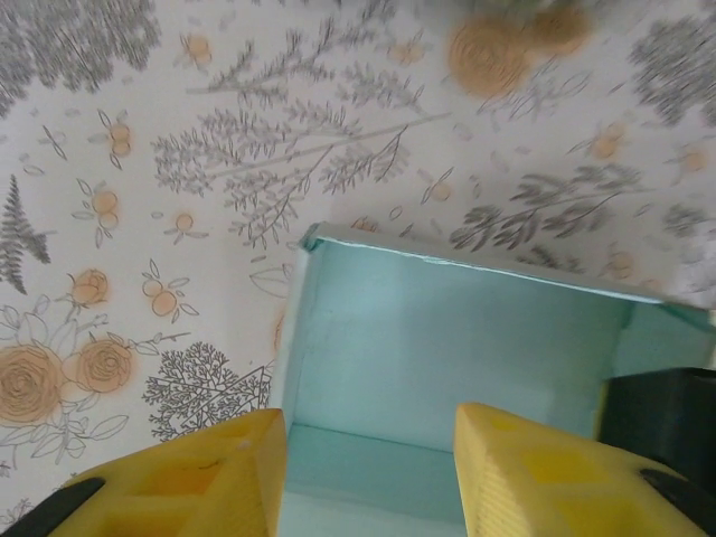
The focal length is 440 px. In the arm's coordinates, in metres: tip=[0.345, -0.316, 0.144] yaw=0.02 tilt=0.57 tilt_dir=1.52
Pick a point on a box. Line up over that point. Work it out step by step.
Box: pixel (404, 330)
Going straight down, the gripper lands at: (358, 366)
Offset right in the image: about 0.022 m
Offset up in the image: about 0.018 m
Image right, in the arm's axes = (cos(yaw), sin(yaw)) = (cos(0.02), sin(0.02)) = (1.000, 0.020)
Image up, in the arm's axes = (-sin(yaw), cos(yaw)) = (-0.020, 1.000)
Move = offset right * image right + offset up * image up = 0.022 * (1.000, 0.020) + 0.018 * (-0.020, 1.000) = (0.022, 0.018) m
Goal = tip + move = (0.345, -0.316) + (0.022, 0.018) = (0.367, -0.298) m
Length of the move = sqrt(0.022^2 + 0.018^2) = 0.028 m
Lined up before moving (within 0.02 m)? 0.028 >= 0.02, so no
